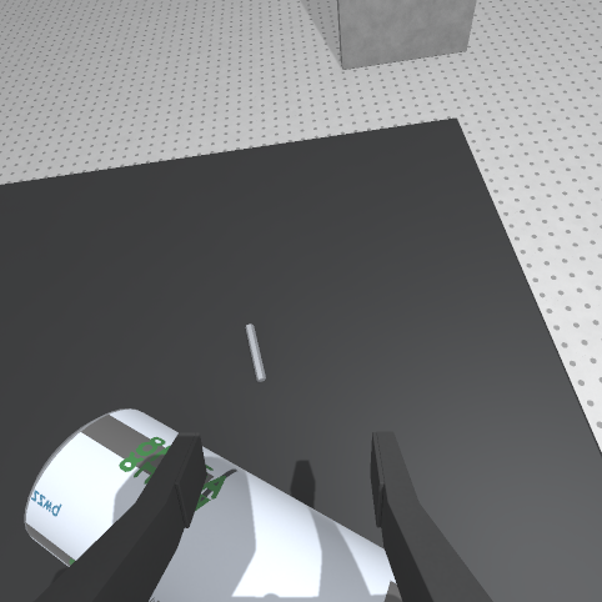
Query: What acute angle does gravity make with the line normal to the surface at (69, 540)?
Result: roughly 36°
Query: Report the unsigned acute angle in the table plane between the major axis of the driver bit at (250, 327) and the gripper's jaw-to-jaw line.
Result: roughly 74°
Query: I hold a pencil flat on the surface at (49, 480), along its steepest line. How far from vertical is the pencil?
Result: roughly 79°
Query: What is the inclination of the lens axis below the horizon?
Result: roughly 57°
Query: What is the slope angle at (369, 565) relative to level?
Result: roughly 52°
